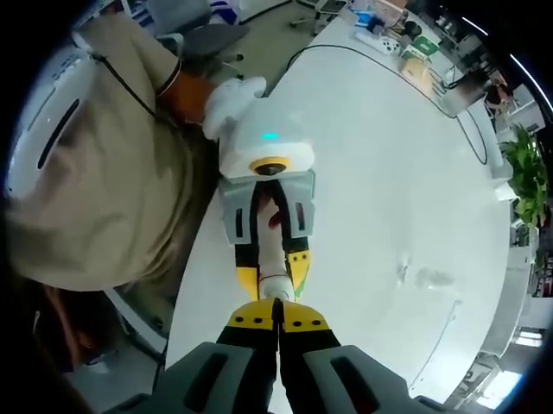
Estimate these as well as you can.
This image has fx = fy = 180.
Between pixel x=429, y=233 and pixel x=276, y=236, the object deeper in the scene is pixel x=429, y=233.
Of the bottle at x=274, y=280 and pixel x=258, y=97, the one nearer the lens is pixel x=258, y=97.
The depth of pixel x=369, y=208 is 24.9 cm.
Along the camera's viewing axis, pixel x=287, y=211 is 17.4 cm out.
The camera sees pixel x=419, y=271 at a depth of 25.1 cm.
